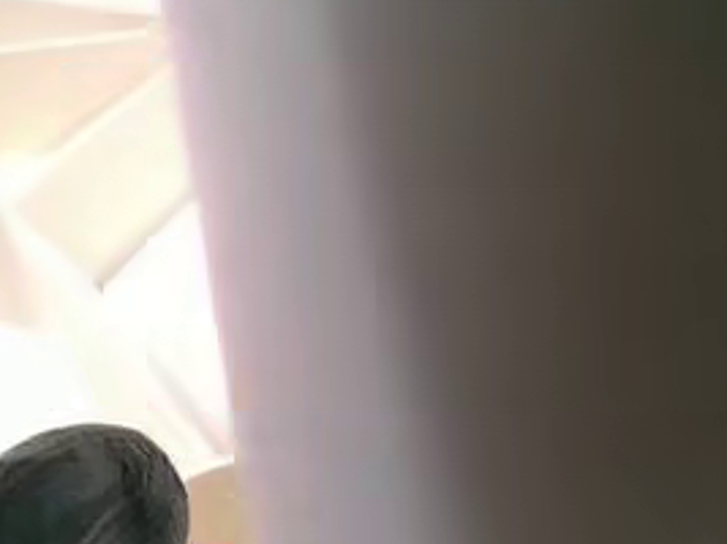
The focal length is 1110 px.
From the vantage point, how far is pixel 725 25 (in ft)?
0.131

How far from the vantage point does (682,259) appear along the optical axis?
0.044m

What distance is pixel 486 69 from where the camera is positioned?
51mm

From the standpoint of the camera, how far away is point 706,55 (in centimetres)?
4.0

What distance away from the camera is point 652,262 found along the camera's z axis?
0.148 ft
